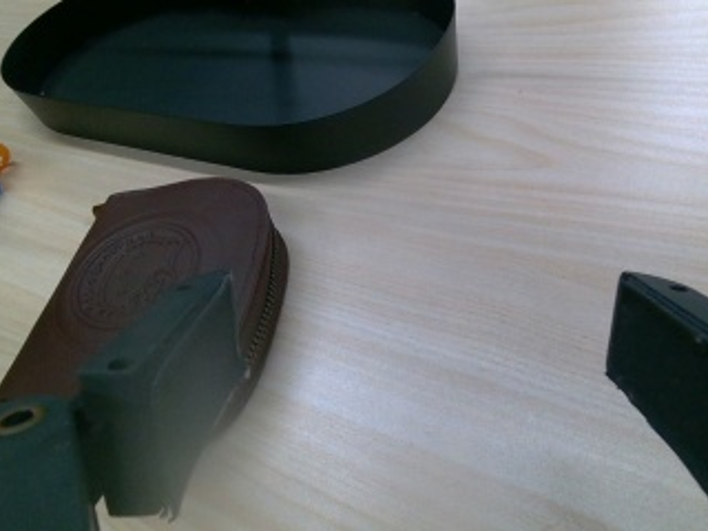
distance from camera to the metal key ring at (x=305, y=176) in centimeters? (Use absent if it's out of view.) absent
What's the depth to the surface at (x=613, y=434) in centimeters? 13.6
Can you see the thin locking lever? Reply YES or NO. NO
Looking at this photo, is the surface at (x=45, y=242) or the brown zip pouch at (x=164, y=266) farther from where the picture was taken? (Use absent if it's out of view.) surface at (x=45, y=242)
